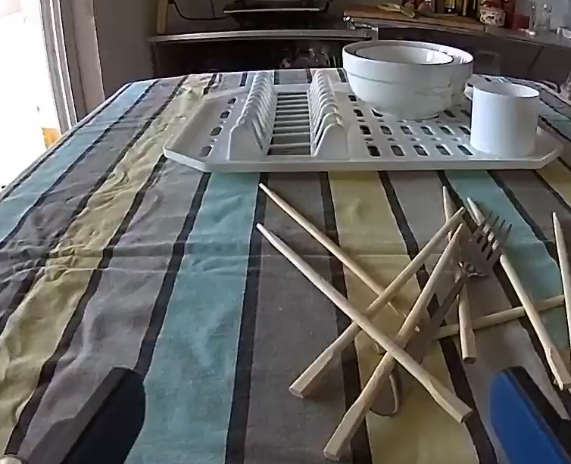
d(point (62, 197), point (401, 300)) (cm): 31
point (430, 17) z-depth (cm): 126
distance between point (192, 202) and point (531, 118) (cm): 32
